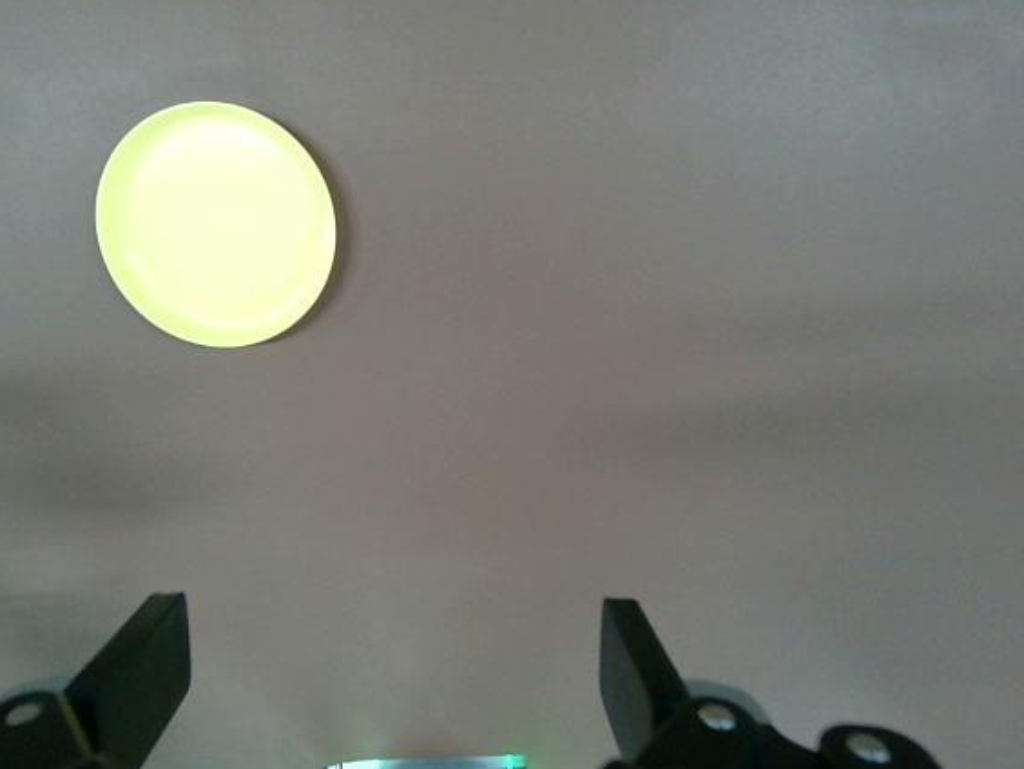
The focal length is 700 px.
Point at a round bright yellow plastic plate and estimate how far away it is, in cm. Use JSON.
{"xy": [216, 216], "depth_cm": 54.2}
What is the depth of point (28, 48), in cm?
52.0
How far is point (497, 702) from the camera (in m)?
0.658
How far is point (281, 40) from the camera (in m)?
0.514
